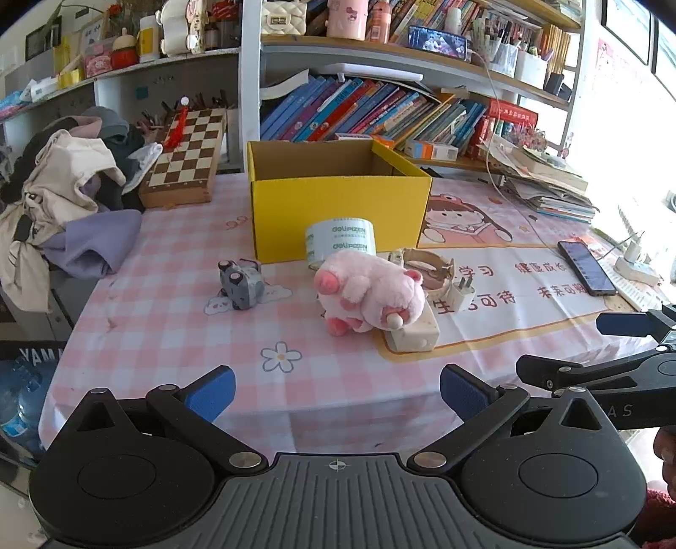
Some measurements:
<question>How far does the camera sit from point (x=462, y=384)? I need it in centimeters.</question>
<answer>~12 cm</answer>
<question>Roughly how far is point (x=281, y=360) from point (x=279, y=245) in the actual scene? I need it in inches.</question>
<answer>~7 in</answer>
